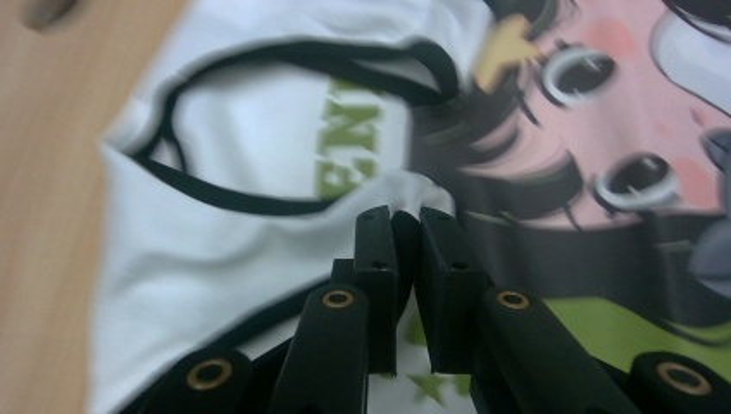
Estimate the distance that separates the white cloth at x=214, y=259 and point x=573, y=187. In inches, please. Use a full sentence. The estimated distance from point x=573, y=187 to the white cloth at x=214, y=259 is 4.8 inches.
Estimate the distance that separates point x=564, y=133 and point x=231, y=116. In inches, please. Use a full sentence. The estimated distance from point x=231, y=116 to point x=564, y=133 is 5.3 inches.
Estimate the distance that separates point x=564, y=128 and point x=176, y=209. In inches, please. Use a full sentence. The estimated distance from point x=176, y=209 to point x=564, y=128 is 5.6 inches.
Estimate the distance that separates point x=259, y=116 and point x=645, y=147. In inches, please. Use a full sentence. The estimated distance from point x=645, y=147 to point x=259, y=116 is 5.8 inches.
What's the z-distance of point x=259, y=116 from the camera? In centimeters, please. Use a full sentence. The distance between the lens and point x=259, y=116 is 16.5 centimeters.
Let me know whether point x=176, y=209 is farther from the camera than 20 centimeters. no
